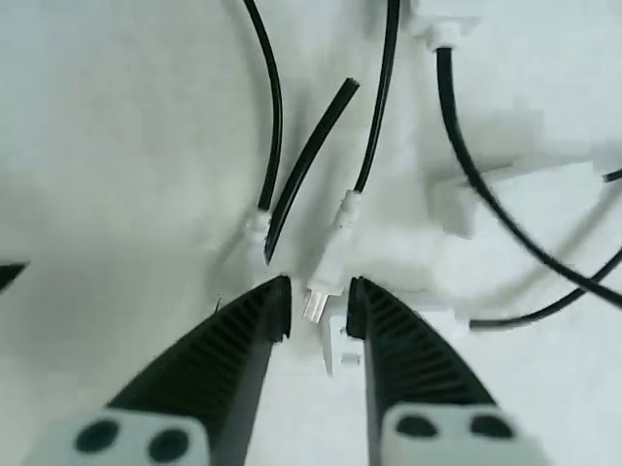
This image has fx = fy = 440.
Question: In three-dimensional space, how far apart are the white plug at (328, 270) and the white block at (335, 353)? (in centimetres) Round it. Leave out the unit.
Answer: 3

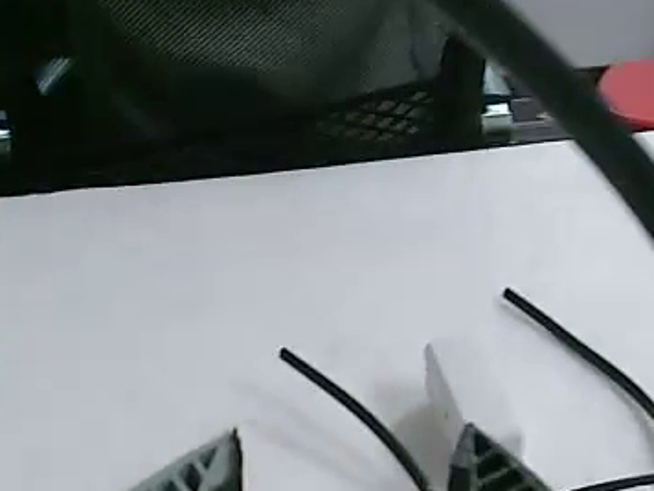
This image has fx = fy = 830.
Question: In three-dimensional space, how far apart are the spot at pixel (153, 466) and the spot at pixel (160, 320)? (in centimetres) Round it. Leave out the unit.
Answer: 9

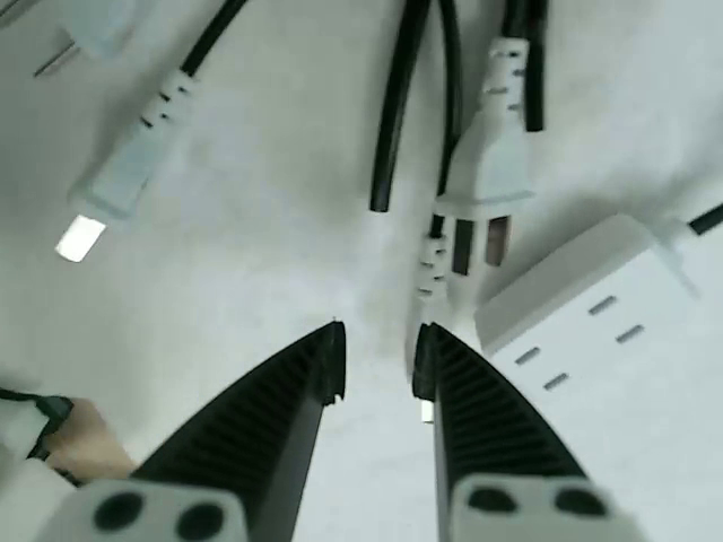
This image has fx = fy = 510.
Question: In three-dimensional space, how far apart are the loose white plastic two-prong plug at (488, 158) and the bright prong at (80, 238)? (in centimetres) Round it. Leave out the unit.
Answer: 11

